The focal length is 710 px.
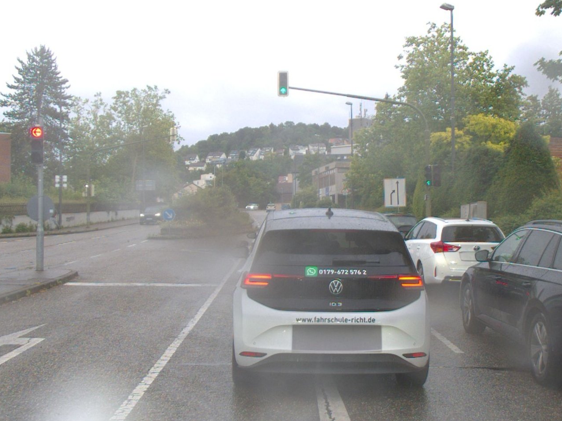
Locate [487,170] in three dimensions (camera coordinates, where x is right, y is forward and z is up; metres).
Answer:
(8.35, 28.65, 1.54)

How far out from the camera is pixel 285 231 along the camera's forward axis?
616 cm

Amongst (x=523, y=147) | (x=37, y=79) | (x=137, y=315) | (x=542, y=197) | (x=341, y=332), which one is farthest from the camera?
(x=37, y=79)

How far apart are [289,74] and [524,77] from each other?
33078mm

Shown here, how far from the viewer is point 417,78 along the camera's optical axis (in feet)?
175

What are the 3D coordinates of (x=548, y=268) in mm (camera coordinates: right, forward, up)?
(2478, 6541, -508)

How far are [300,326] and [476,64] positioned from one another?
55.0m

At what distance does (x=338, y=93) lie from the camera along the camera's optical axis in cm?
2946

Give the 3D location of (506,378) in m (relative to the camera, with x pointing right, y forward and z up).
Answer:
(2.14, 6.72, -1.52)

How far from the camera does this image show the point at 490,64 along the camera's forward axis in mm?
57178

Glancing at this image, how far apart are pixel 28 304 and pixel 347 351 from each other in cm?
753

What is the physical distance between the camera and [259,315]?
586cm

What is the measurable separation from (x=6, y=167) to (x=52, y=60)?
490 inches

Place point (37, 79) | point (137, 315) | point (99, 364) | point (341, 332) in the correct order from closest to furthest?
point (341, 332)
point (99, 364)
point (137, 315)
point (37, 79)

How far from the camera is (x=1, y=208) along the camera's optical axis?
45185mm

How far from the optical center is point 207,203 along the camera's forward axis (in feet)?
125

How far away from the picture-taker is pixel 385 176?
4940 centimetres

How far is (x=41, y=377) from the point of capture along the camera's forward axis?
6717 millimetres

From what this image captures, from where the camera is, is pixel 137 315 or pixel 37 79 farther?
pixel 37 79

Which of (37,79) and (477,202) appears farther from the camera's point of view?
(37,79)

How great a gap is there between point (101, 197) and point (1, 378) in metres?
60.1

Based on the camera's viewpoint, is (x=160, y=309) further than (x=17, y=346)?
Yes

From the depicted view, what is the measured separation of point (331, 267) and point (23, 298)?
8.35 metres
